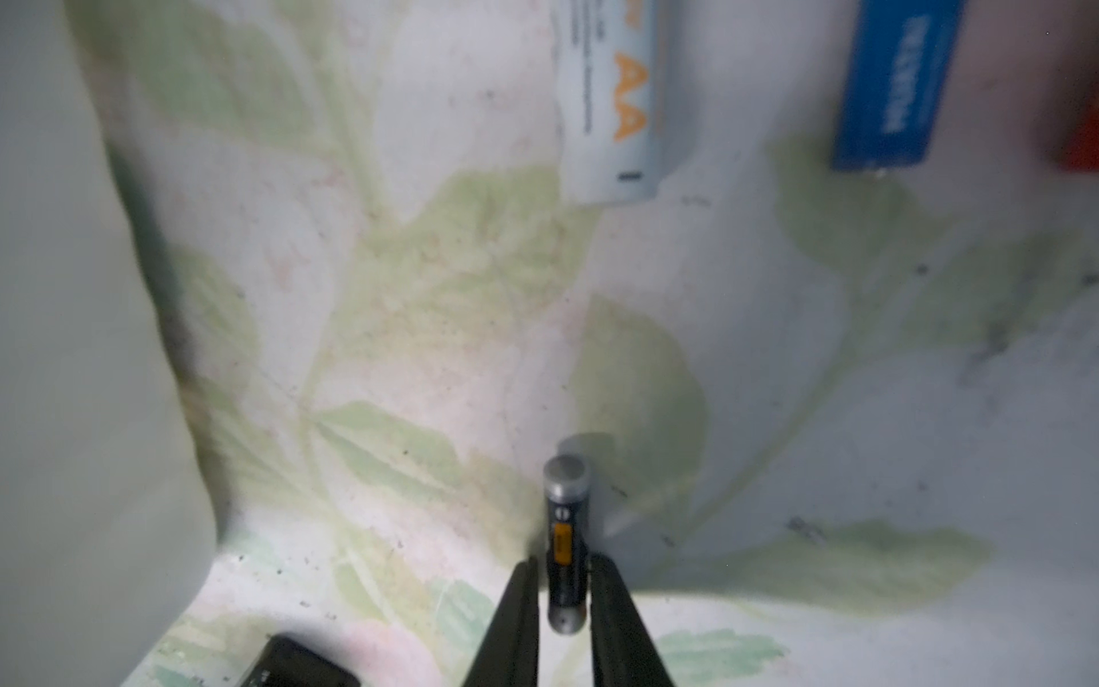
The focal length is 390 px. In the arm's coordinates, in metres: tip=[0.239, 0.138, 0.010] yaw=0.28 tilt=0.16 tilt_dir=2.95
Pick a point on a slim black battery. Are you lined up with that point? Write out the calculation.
Slim black battery: at (567, 536)
Going straight down, the gripper lands at: (555, 573)
Offset right in the picture ≈ 0.004 m
Offset up in the picture ≈ 0.020 m
Picture right, in the arm's axes = (cos(yaw), sin(yaw)) = (cos(0.28), sin(0.28)) = (0.961, 0.276)
Picture up, in the arm's axes = (-sin(yaw), cos(yaw)) = (-0.276, 0.961)
Move = offset right · picture right + offset up · picture up = 0.004 · (0.961, 0.276) + 0.020 · (-0.276, 0.961) = (-0.002, 0.020) m
Target = tip + move = (0.239, 0.138) + (-0.002, 0.020) = (0.237, 0.158) m
Distance to move = √((-0.002)² + 0.020²) = 0.02010 m
Lined up (within 0.02 m)? 0.02010 ≥ 0.02, so no
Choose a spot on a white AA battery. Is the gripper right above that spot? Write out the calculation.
White AA battery: at (610, 119)
Going straight down, the gripper lands at: (555, 573)
Offset right in the picture ≈ 0.008 m
Offset up in the picture ≈ 0.089 m
Picture right, in the arm's axes = (cos(yaw), sin(yaw)) = (cos(0.28), sin(0.28)) = (0.961, 0.276)
Picture up, in the arm's axes = (-sin(yaw), cos(yaw)) = (-0.276, 0.961)
Move = offset right · picture right + offset up · picture up = 0.008 · (0.961, 0.276) + 0.089 · (-0.276, 0.961) = (-0.017, 0.088) m
Target = tip + move = (0.239, 0.138) + (-0.017, 0.088) = (0.222, 0.226) m
Distance to move = √((-0.017)² + 0.088²) = 0.090 m
Lined up (within 0.02 m)? 0.090 ≥ 0.02, so no
